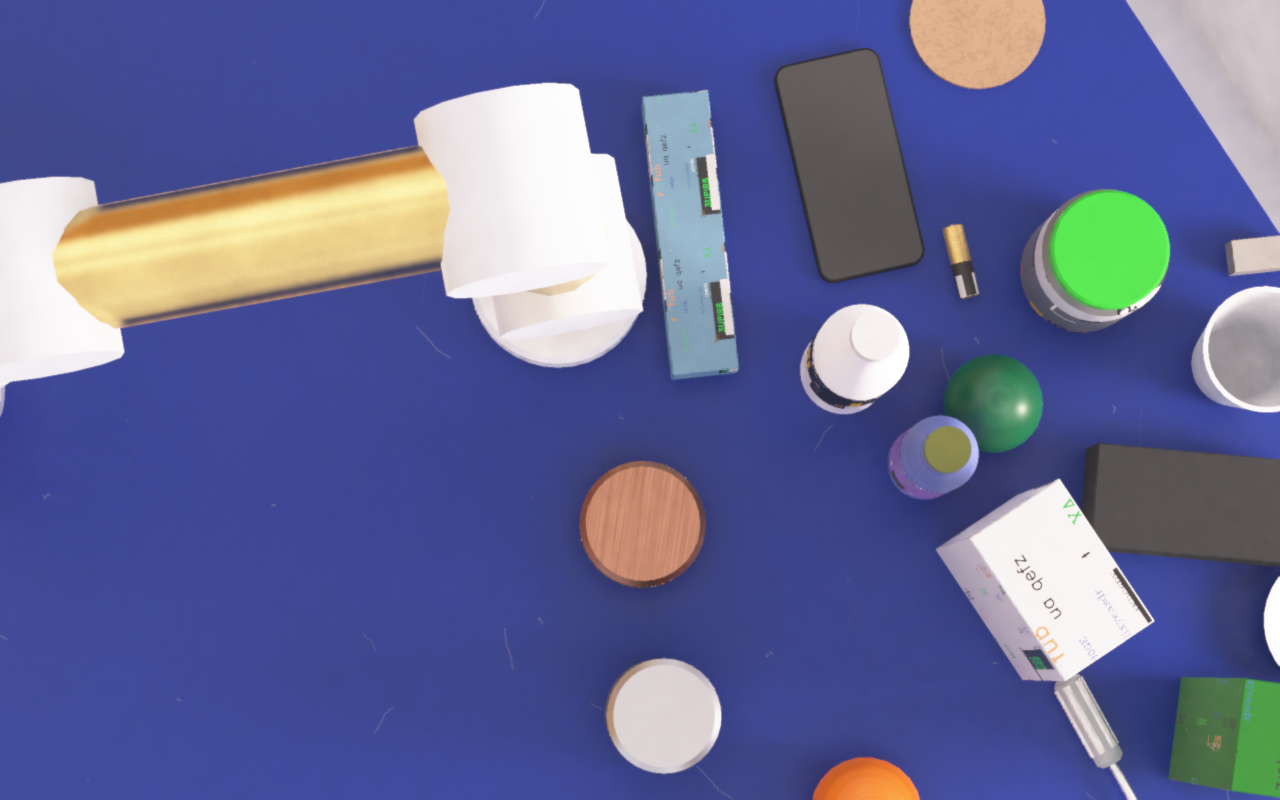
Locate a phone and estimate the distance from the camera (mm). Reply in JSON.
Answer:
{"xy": [849, 165], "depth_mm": 2180}

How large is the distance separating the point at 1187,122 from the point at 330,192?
28.65 inches

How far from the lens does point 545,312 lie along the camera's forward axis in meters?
1.96

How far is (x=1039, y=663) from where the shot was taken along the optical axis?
2034 mm

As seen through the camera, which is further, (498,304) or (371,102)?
(371,102)

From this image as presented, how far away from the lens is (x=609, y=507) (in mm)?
2130

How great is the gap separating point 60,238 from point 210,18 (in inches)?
18.45

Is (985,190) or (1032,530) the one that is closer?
(1032,530)

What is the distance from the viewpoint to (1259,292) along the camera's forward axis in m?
2.09

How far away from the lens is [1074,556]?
1982mm

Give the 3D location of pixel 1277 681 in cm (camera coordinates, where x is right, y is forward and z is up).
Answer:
(43.6, 216.5, -19.3)

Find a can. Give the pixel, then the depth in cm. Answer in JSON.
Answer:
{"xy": [642, 524], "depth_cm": 212.9}

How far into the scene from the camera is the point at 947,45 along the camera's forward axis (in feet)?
7.19

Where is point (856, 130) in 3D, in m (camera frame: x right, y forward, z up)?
(0.149, 2.182, 0.186)

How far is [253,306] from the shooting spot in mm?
2171

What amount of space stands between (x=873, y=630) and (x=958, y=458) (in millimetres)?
183

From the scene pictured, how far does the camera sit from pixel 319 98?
218.4 centimetres

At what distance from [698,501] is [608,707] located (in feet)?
0.55

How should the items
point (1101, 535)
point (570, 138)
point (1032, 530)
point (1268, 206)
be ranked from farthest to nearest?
point (1268, 206)
point (1101, 535)
point (1032, 530)
point (570, 138)
